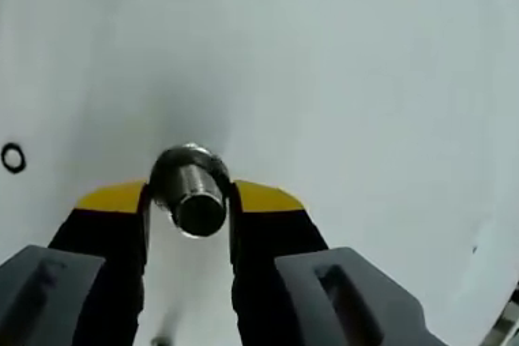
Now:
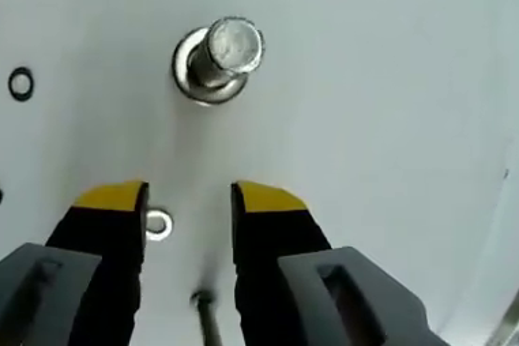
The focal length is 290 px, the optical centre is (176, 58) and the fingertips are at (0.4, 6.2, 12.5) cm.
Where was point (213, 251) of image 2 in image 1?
[175, 301]
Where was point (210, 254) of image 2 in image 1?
[172, 304]
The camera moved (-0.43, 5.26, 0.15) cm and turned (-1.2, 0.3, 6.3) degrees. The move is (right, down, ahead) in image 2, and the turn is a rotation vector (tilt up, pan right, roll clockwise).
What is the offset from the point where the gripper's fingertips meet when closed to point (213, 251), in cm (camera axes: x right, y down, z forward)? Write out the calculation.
In image 1: (175, 301)
Lens distortion: too large to triangulate
Estimated depth ≈ 13.3 cm
Right of the camera ≈ 2.0 cm
Down from the camera ≈ 10.6 cm
Offset = (right, down, depth) - fingertips = (2.0, 10.6, 13.3) - (0.4, 6.2, 12.5) = (1.6, 4.4, 0.8) cm
If I closed now, would that point be between the fingertips? no
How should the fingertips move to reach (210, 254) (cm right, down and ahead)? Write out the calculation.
In image 1: (172, 304)
Lens distortion: too large to triangulate
Estimated depth ≈ 13.3 cm
Right of the camera ≈ 1.9 cm
Down from the camera ≈ 10.8 cm
Offset = (right, down, depth) - fingertips = (1.9, 10.8, 13.3) - (0.4, 6.2, 12.5) = (1.5, 4.6, 0.8) cm
If I closed now, would that point be between the fingertips? no
